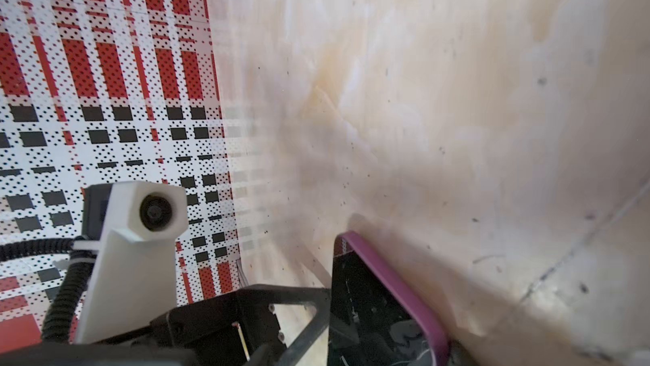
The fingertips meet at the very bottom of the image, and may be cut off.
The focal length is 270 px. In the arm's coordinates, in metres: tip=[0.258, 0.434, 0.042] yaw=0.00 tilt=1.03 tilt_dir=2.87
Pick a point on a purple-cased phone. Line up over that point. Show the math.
Purple-cased phone: pixel (436, 336)
Spot straight below the gripper: (402, 337)
Error right in the picture ≈ 0.013 m
Error up in the picture ≈ 0.008 m
Picture right, in the arm's axes = (cos(yaw), sin(yaw)) = (cos(0.00), sin(0.00)) = (1.000, 0.000)
Picture up, in the arm's axes = (-sin(yaw), cos(yaw)) = (0.000, 1.000)
Move = error right * picture right + error up * picture up = 0.013 * (1.000, 0.000) + 0.008 * (0.000, 1.000) = (0.013, 0.008) m
Goal = tip + move = (0.258, 0.434) + (0.013, 0.008) = (0.271, 0.442) m
Length of the move = sqrt(0.013^2 + 0.008^2) = 0.015 m
Lined up before the move (within 0.02 m)? 0.015 < 0.02, so yes
